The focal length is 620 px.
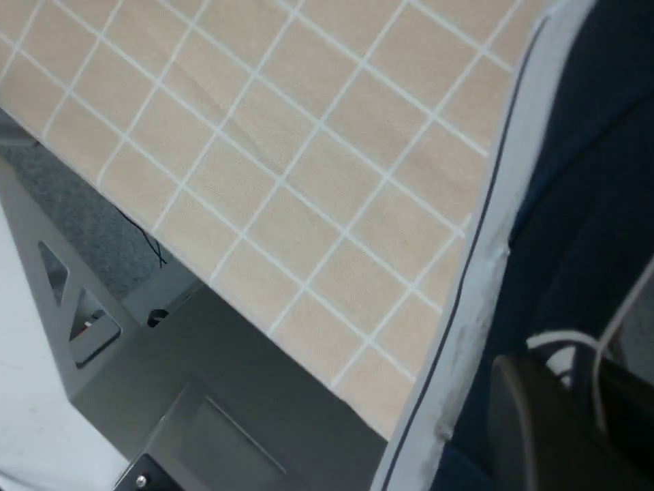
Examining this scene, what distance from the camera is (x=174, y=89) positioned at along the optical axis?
0.358 meters

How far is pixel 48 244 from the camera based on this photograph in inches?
18.83

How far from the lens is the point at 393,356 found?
34.2 cm

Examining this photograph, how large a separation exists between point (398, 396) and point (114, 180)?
21.2 cm

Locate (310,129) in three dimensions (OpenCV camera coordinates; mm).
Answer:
(-9, -64, 341)

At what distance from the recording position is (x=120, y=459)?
1.541 ft

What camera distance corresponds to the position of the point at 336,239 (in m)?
0.344

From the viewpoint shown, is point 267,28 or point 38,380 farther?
point 38,380

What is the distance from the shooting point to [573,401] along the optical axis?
9.8cm

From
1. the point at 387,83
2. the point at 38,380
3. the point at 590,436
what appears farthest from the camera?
the point at 38,380

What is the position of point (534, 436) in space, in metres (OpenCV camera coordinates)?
(0.029, 0.027, 0.088)

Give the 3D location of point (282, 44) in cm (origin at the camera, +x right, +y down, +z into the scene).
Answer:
(-2.5, -11.0, 34.0)

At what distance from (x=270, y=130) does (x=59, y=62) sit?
144 mm

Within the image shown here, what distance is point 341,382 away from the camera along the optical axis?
0.353 m

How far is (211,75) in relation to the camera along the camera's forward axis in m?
0.352

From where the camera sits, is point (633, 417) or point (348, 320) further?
point (348, 320)

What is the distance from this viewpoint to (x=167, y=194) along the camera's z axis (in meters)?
0.365

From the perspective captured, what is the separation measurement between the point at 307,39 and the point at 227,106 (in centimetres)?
5.8

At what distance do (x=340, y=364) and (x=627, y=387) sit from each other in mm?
256

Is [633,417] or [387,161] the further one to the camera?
[387,161]

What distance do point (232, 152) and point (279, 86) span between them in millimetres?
46

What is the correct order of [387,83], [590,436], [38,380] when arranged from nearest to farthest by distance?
[590,436], [387,83], [38,380]
